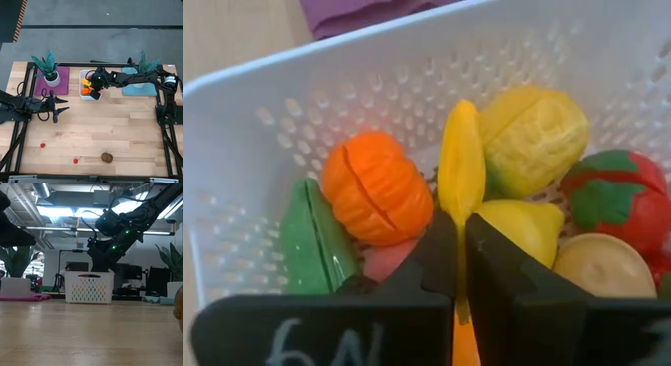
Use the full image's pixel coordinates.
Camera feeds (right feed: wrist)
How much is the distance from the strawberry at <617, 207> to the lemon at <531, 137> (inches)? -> 1.8 in
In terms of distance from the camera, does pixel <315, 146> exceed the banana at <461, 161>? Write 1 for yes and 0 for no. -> 1
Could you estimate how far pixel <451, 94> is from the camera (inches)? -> 6.0 in
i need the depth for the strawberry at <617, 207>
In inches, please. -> 5.4 in
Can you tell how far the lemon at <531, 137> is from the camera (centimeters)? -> 14.1 cm
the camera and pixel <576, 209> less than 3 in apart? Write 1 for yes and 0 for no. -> 0
